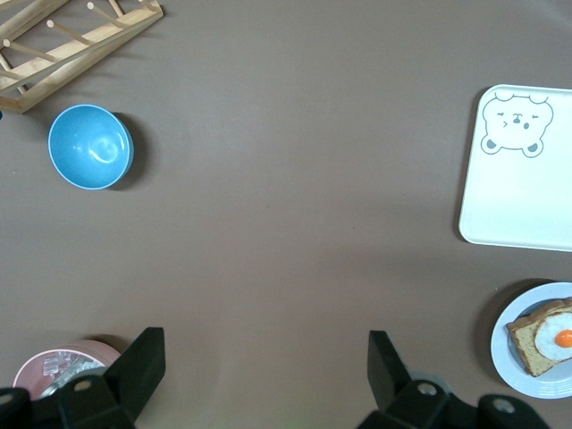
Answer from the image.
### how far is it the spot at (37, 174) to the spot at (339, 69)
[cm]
Around 56.4 cm.

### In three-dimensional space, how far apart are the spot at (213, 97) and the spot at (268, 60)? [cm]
approx 11.2 cm

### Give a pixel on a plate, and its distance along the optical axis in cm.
(505, 344), 61.0 cm

